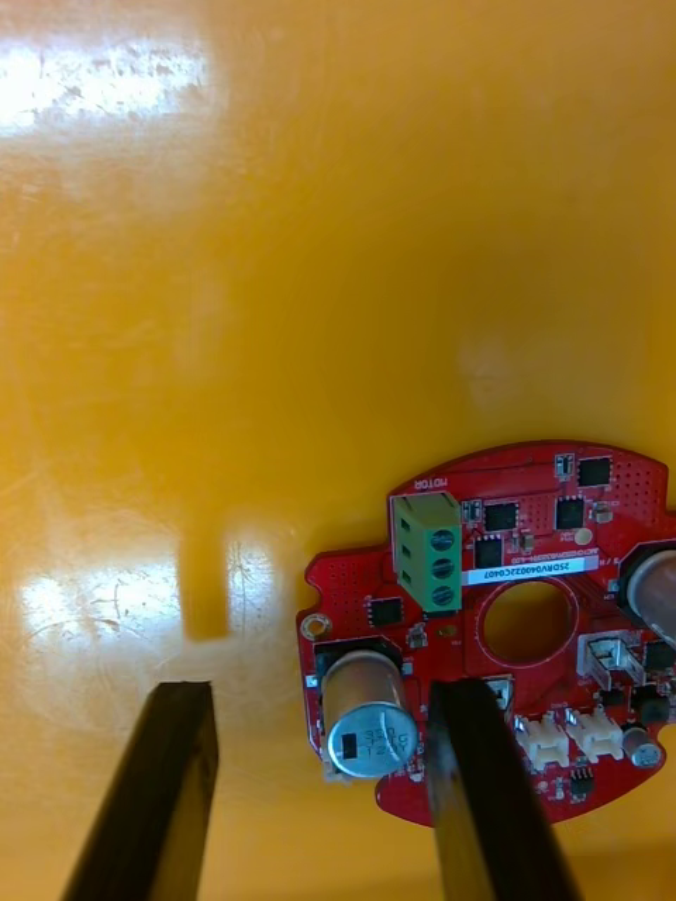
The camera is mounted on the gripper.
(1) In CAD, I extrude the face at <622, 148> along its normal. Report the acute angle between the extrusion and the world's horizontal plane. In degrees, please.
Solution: 90°.
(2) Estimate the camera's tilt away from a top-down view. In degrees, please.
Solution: 26°.
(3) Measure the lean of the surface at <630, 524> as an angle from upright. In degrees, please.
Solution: 81°.
